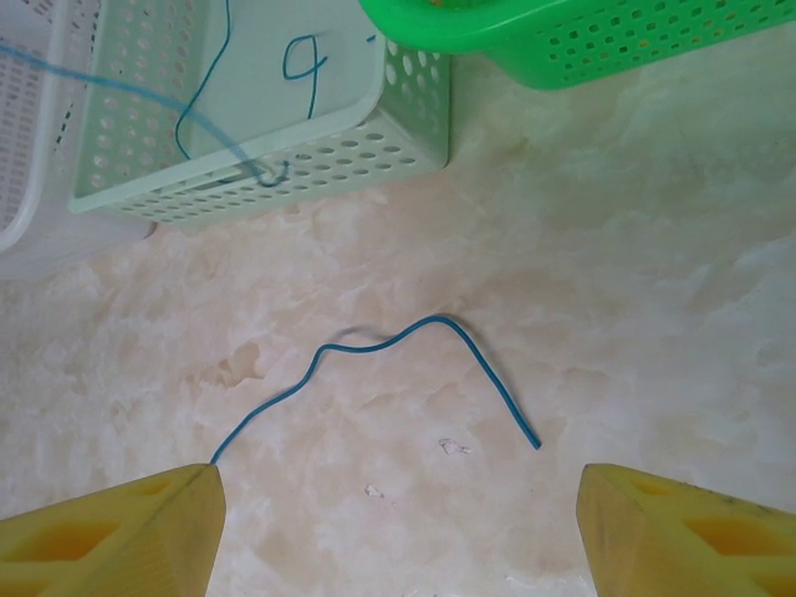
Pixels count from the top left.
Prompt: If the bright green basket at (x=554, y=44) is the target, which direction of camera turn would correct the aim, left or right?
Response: right

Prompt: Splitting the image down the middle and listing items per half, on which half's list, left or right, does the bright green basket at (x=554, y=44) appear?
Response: right

